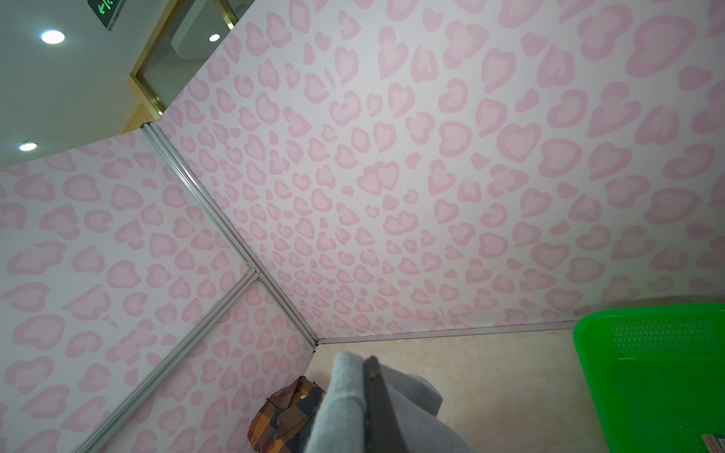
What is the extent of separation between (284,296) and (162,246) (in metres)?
0.445

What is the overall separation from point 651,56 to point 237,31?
77.3 centimetres

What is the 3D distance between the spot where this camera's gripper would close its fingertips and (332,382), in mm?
17

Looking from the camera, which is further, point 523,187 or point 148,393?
point 148,393

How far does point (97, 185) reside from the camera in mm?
675

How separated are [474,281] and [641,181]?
37.3cm

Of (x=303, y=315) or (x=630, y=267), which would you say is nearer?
(x=630, y=267)

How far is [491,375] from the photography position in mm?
622

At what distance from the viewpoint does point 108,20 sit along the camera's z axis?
4.819 ft

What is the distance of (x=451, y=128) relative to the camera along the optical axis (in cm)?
53.1

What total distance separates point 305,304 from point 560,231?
0.853 meters

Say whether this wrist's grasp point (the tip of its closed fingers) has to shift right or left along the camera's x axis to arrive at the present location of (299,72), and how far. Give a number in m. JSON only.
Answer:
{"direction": "left", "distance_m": 0.140}

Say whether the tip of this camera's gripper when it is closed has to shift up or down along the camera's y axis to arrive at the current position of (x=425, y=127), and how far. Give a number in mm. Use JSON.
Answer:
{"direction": "up", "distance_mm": 253}

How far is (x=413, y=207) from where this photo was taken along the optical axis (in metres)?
0.649

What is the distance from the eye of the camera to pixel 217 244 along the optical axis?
0.893 metres

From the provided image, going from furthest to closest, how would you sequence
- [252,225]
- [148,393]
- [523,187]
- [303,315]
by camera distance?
[303,315]
[252,225]
[148,393]
[523,187]

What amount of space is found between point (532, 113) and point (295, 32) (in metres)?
0.505

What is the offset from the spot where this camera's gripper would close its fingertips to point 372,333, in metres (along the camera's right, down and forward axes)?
(0.047, 0.323, 0.858)

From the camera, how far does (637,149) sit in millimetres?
439

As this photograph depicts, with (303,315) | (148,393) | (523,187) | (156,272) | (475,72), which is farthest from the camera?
(303,315)

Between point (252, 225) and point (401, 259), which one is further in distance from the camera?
point (252, 225)

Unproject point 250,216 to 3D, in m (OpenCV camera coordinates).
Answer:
(-0.376, -0.037, 0.871)

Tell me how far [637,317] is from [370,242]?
22.78 inches

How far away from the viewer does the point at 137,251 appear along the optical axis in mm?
712

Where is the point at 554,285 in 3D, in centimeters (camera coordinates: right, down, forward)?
(47.1, 13.2, 61.6)

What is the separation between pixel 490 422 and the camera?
0.548 metres

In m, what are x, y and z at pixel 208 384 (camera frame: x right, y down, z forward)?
(-0.464, 0.446, 0.771)
